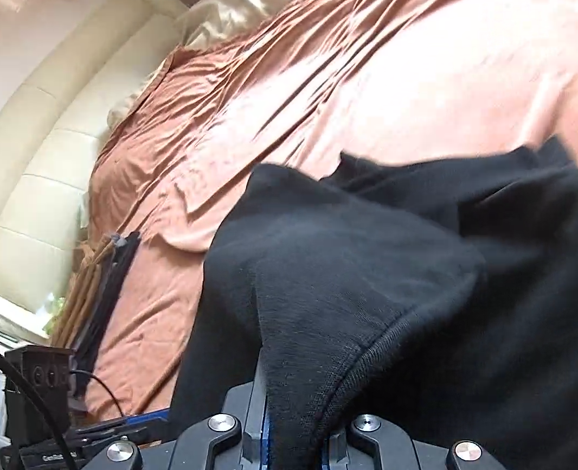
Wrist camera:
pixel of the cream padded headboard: x=43, y=169
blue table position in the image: Not in view
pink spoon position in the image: Can't see any pink spoon
